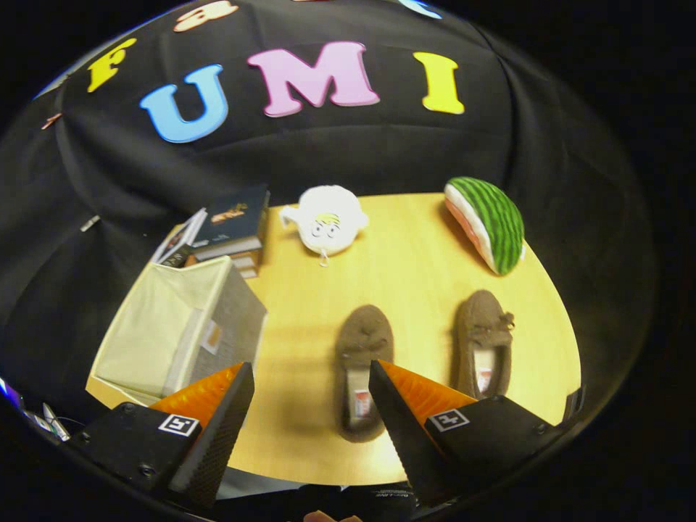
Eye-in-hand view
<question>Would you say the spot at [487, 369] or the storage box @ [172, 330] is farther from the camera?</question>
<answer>The storage box @ [172, 330]</answer>
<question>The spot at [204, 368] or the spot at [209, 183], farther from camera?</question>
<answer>The spot at [209, 183]</answer>
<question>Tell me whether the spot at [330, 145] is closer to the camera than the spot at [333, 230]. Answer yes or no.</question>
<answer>No</answer>
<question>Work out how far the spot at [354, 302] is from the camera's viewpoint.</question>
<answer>442 millimetres</answer>
